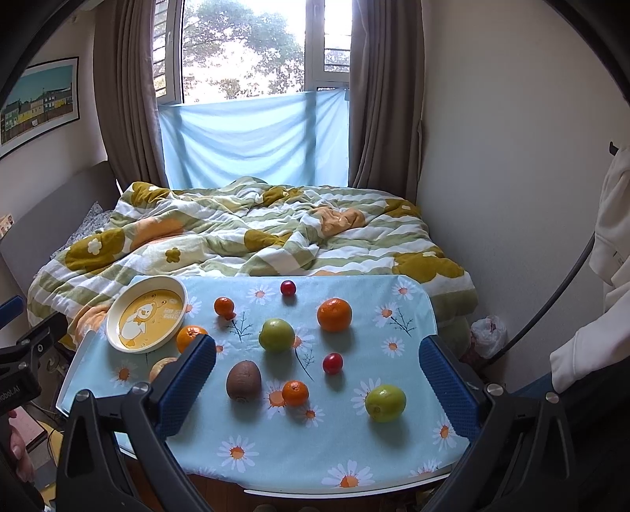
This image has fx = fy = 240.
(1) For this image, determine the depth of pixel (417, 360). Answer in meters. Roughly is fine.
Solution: Somewhere near 0.35 meters.
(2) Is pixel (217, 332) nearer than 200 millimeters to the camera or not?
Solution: No.
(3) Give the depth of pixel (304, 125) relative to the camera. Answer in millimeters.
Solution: Its depth is about 1374 millimeters.
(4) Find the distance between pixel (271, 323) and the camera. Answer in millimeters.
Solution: Somewhere near 357 millimeters.
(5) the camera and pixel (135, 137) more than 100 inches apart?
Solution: No.
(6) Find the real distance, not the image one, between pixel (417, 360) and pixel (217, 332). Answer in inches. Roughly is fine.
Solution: About 14 inches.
